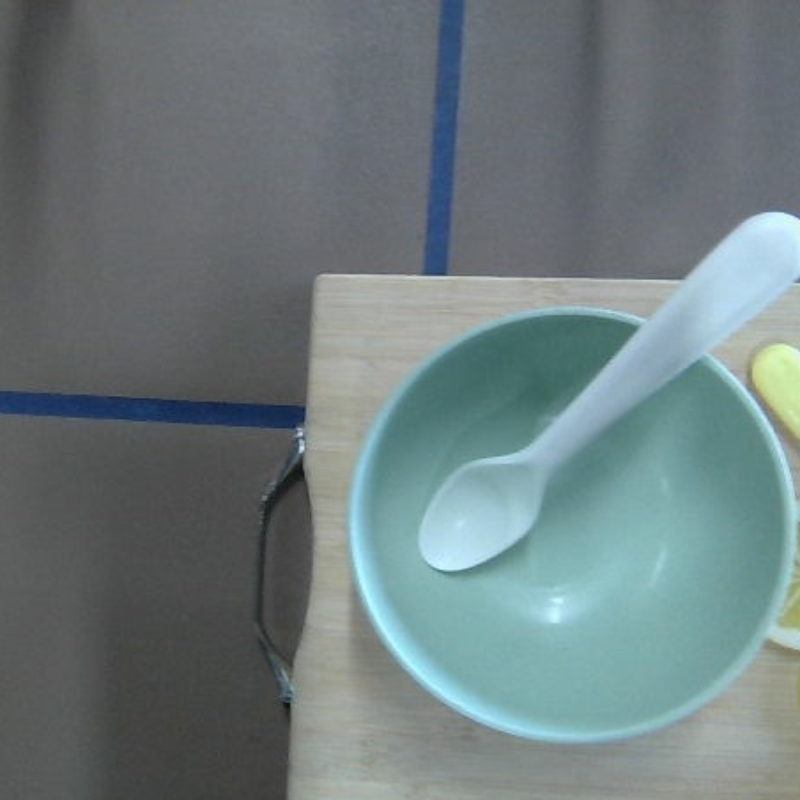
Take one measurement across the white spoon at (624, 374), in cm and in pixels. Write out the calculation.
Physical size ≈ 16.1 cm
Opposite edges: (426, 561), (793, 217)
Apparent size = √((793 - 426)² + (561 - 217)²) = 503 px
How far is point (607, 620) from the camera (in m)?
0.294
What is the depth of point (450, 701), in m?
0.256
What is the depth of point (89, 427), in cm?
35.7
